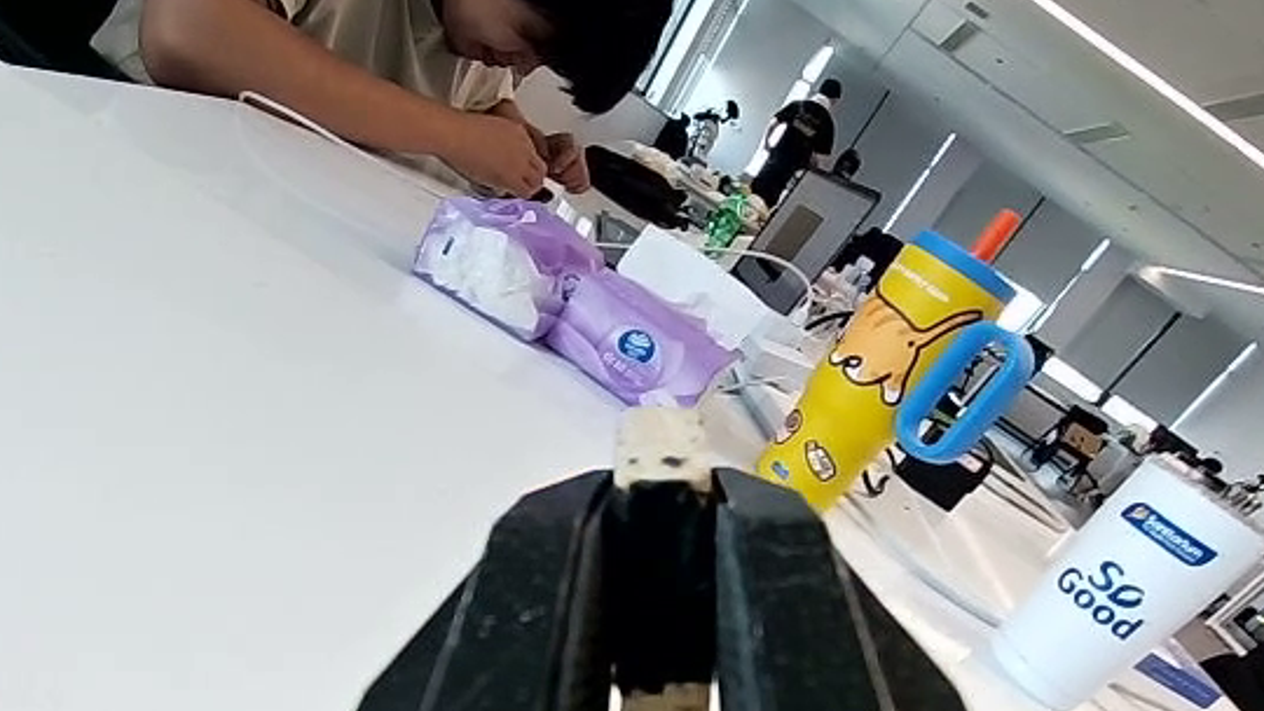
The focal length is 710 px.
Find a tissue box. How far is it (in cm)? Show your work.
Location: (502, 256)
Endpoints: (437, 214), (566, 294)
Span in the image = √((566 − 437)² + (294 − 214)²) = 152 px
Real span ≈ 9.7 cm
Distance = focal length × real span / span in the image = 710 × 9.7 / 152 = 45.3 cm
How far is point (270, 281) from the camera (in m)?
0.360
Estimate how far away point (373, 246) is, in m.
0.481
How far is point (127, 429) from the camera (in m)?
0.227
